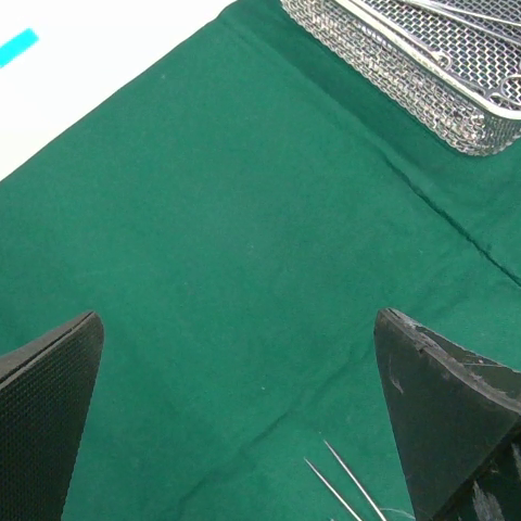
In this image, how far are the gripper's fingertips from the green cloth seen at (x=248, y=208) (centimeters)? Use a full sentence.

From the fingertips, the distance to the green cloth seen at (x=248, y=208) comes to 22.9 cm.

